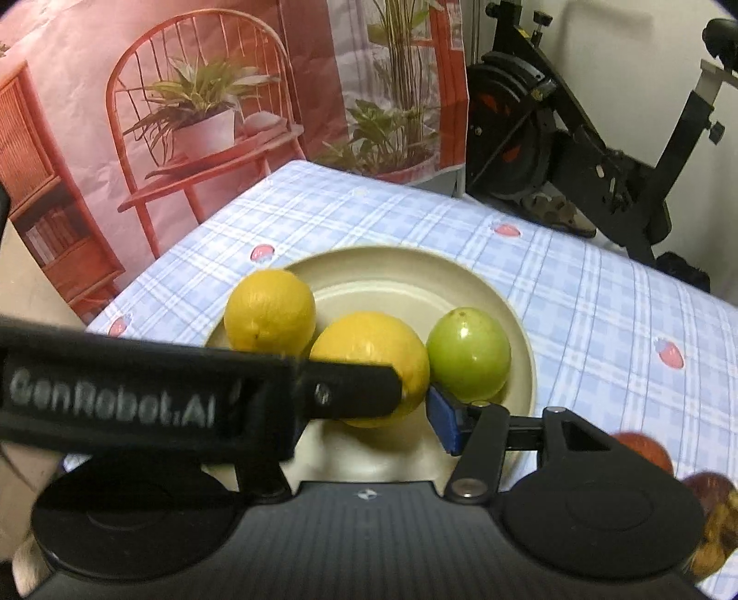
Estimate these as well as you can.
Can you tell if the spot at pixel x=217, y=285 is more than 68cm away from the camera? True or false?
false
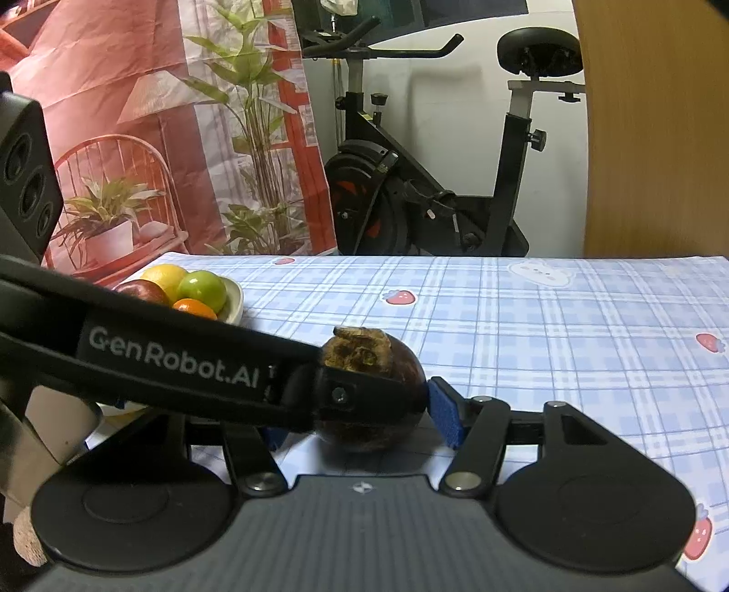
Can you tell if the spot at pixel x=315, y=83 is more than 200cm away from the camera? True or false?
false
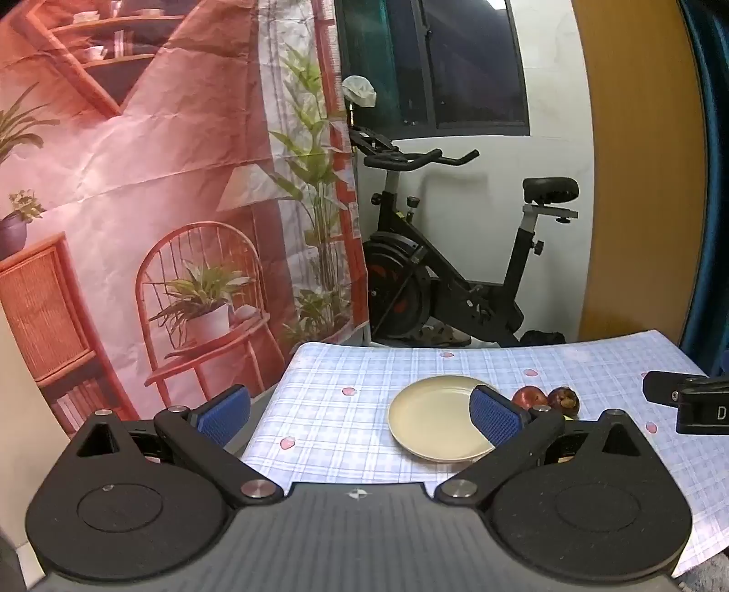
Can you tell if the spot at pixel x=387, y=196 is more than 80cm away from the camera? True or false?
true
